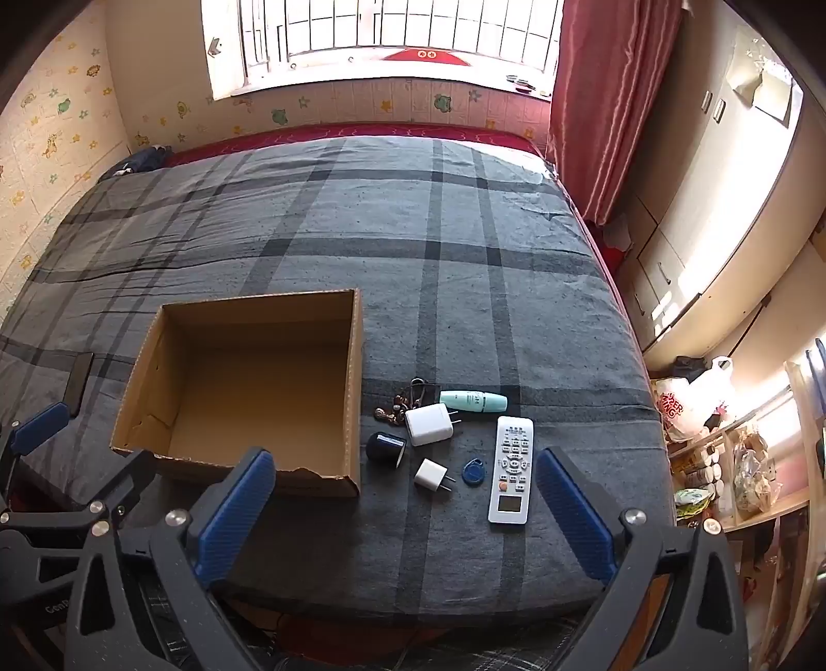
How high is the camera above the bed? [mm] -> about 378 mm
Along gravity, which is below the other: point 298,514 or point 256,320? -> point 298,514
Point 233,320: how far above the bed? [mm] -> about 73 mm
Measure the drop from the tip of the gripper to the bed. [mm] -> about 248 mm
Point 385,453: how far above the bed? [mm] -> about 26 mm
